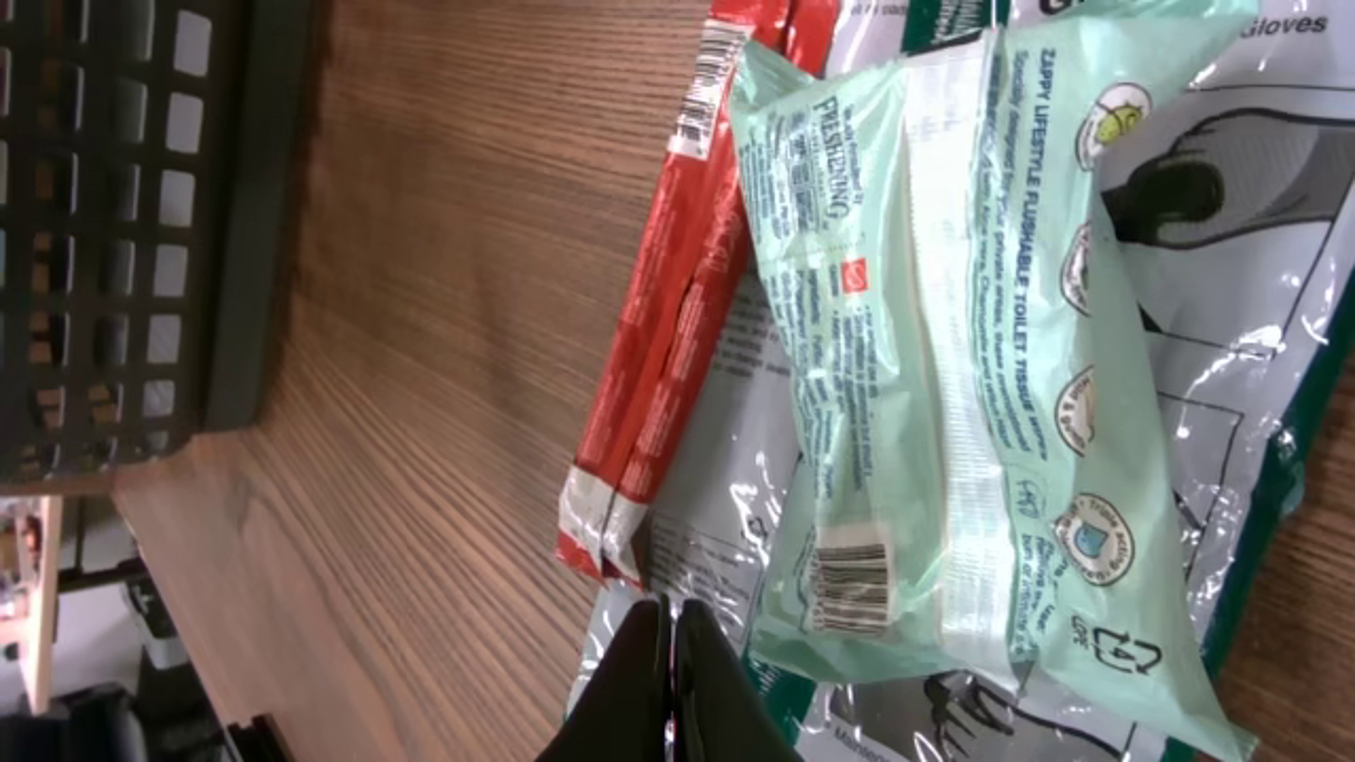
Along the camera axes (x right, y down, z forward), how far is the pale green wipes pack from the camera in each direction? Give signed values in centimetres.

(4.9, 2.9, 11.0)

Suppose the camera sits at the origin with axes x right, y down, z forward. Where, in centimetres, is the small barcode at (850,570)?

(3.1, 3.3, 11.8)

